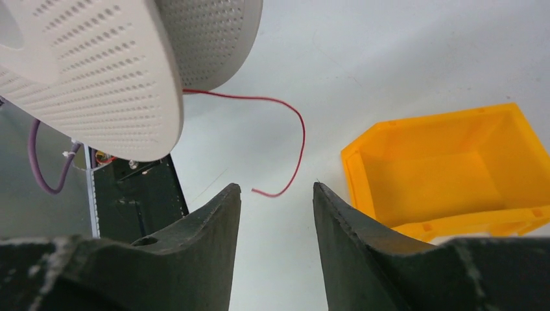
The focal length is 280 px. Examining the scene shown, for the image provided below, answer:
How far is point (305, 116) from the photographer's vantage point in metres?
0.417

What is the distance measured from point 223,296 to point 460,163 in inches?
13.32

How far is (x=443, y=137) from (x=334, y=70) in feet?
0.674

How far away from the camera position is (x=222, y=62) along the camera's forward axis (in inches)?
6.17

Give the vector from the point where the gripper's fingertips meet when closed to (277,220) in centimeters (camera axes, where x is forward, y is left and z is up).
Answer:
(19.8, 0.0, -6.3)

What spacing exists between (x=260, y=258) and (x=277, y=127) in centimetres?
18.8

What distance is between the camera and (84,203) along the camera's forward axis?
413 mm

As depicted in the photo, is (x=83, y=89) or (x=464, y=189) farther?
(x=464, y=189)

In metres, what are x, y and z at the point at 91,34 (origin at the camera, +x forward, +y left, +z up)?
(0.087, 0.058, 0.038)

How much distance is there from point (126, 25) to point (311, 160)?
31.6 centimetres

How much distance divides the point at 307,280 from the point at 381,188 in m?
0.139

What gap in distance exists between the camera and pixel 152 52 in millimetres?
84

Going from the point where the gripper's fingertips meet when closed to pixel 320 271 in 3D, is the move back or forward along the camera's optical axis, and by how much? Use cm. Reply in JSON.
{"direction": "forward", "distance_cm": 16.0}

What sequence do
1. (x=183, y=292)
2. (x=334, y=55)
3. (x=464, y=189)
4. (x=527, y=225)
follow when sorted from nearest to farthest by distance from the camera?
(x=183, y=292) → (x=527, y=225) → (x=464, y=189) → (x=334, y=55)

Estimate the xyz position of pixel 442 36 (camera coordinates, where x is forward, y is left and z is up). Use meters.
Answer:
(0.445, -0.267, 0.194)

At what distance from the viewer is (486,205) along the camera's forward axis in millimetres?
307

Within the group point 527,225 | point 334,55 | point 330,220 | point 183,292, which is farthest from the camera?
point 334,55

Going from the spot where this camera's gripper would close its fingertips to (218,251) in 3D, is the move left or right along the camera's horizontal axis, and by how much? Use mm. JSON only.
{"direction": "left", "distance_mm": 19}

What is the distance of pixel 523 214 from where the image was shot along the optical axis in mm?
230

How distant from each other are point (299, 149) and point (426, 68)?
23.3 centimetres

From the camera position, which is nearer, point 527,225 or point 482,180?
point 527,225

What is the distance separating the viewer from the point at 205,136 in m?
0.434

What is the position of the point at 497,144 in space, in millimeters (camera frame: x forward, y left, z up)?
(301, -240, 13)

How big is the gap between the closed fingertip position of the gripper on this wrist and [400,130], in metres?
0.203

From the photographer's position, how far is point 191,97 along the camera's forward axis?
48.4cm

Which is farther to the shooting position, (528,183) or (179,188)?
(179,188)

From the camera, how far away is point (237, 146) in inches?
16.29
